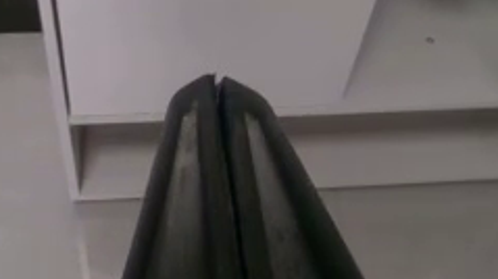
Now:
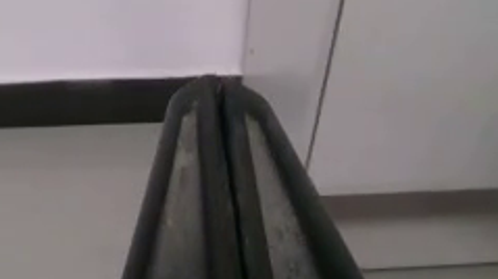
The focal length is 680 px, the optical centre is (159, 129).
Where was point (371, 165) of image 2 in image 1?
[134, 89]
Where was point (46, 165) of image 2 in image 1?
out of view
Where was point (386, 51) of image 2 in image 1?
out of view
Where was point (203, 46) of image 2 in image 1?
out of view
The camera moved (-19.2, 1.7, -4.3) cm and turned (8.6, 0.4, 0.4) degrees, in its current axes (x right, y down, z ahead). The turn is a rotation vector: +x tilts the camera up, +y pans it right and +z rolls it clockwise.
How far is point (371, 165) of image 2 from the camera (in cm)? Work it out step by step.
Same point in image 1: (134, 89)
Lens distortion: small
Without the rotation = (134, 89) rotated by (-8.6, -0.4, -0.4) degrees = (129, 191)
Parallax in x = 129 - 371 = -242 px
Pixels from centre = 129 - 159 = -30 px
Depth = (focal length · move right - pixels from centre · move ahead) / parallax = (680 · (-19.2) - (-30) · (-4.3)) / (-242) = (-13056 - 129) / (-242) = -13185 / (-242) = 54.5 cm
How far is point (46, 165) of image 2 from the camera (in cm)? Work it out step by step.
Same point in image 1: out of view, so can't triangulate
Depth ≈ 72.3 cm
